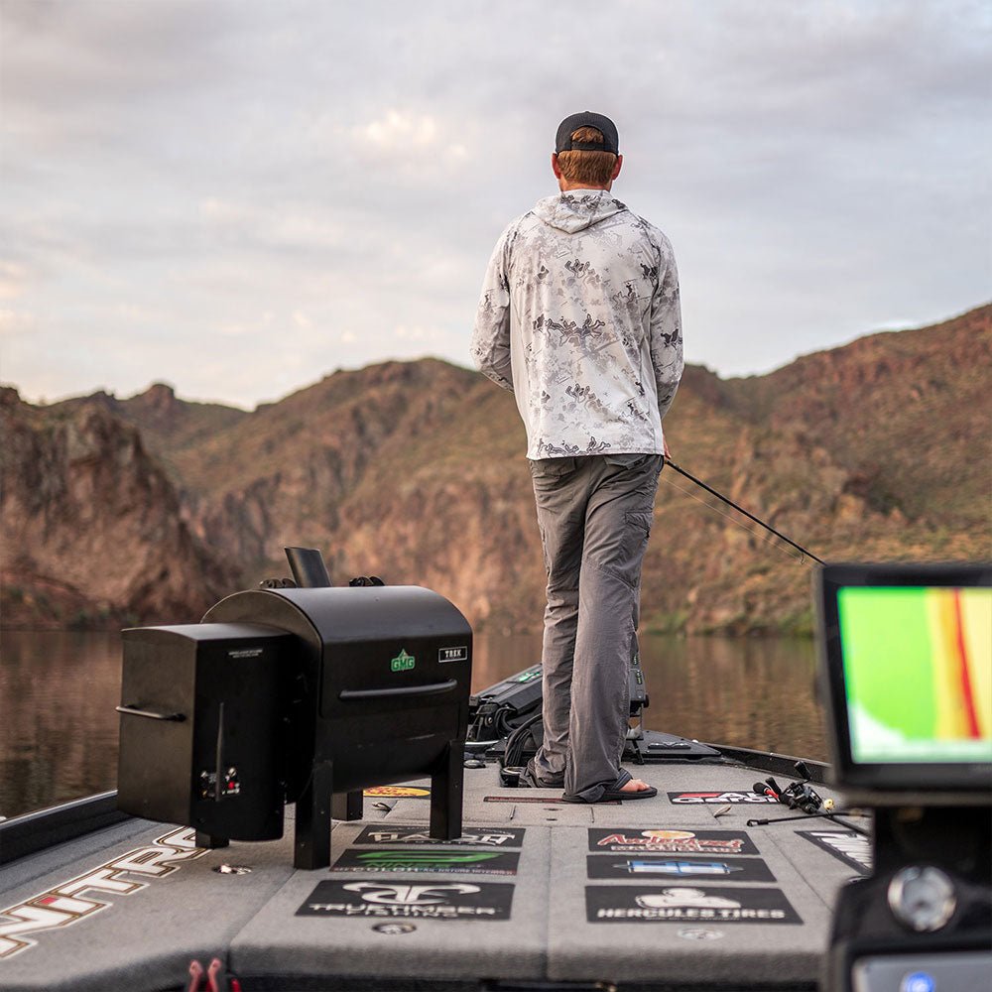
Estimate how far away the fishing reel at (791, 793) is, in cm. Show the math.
Edges: (754, 791), (805, 764)
Physical size ≈ 15.9 cm
Size in pixels = sqrt((805 - 754)^2 + (791 - 764)^2) = 58 px
Focal length ≈ 1120 px
Depth = focal length * physical size / size in pixels = 1120 * 15.9 / 58 = 307.0 cm
